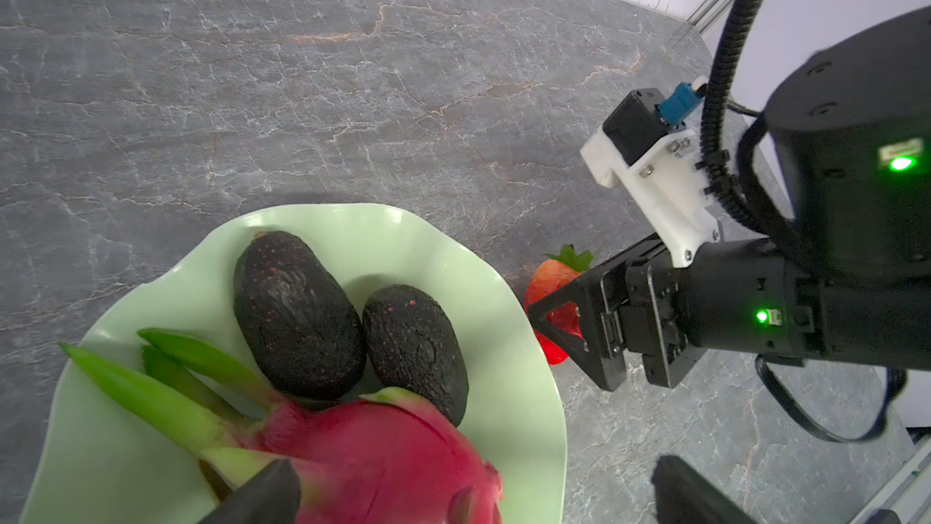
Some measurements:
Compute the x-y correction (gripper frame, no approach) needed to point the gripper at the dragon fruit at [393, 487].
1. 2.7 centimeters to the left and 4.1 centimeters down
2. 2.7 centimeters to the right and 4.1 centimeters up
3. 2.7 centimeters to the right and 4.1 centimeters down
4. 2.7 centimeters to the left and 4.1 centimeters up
1
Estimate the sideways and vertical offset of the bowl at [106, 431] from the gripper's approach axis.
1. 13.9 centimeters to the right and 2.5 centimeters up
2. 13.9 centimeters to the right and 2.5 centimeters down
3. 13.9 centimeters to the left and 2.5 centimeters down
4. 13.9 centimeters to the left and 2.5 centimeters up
3
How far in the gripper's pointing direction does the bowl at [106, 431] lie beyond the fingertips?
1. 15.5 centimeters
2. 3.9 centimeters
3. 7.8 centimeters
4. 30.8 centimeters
2
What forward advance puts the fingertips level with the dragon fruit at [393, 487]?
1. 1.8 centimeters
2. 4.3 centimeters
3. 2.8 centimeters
3
